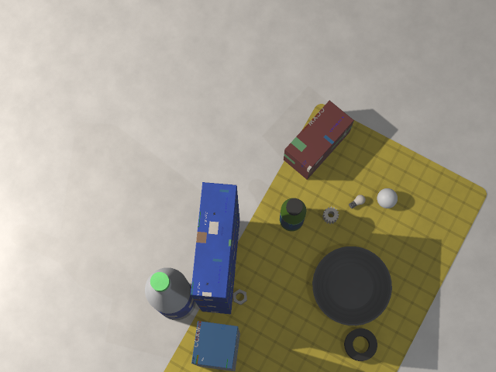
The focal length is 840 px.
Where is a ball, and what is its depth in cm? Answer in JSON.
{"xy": [387, 198], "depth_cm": 163.6}
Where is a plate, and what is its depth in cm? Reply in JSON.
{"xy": [352, 286], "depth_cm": 163.2}
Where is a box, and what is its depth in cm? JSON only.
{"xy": [216, 248], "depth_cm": 135.2}
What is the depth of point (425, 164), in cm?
169.2
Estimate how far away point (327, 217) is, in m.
1.645
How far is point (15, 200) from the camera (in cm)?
168.2
